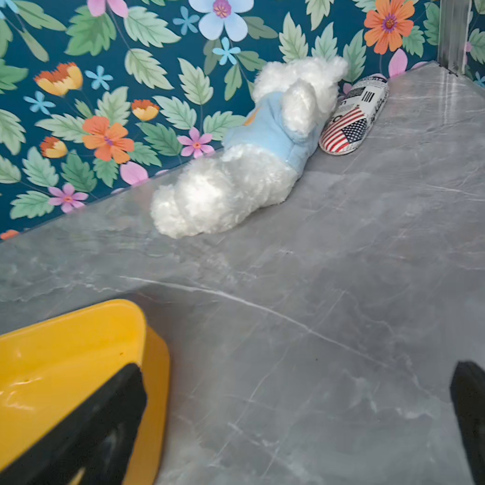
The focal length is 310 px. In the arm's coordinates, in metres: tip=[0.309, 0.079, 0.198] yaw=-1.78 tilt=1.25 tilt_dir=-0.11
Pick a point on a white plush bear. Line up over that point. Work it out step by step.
White plush bear: pixel (240, 181)
Spot straight below the gripper: (369, 468)
Error right in the picture ≈ -0.078 m
Error up in the picture ≈ 0.197 m
Picture right, in the arm's axes = (cos(yaw), sin(yaw)) = (cos(-1.78), sin(-1.78)) = (-0.208, -0.978)
Picture up, in the arm's axes = (-sin(yaw), cos(yaw)) = (0.978, -0.208)
Move = error right × picture right + error up × picture up = -0.078 × (-0.208, -0.978) + 0.197 × (0.978, -0.208) = (0.209, 0.035) m
New position = tip + move = (0.309, 0.079) + (0.209, 0.035) = (0.518, 0.114) m
Distance to move = √(0.209² + 0.035²) = 0.212 m
Lined up to begin with (within 0.02 m)? 0.212 ≥ 0.02, so no
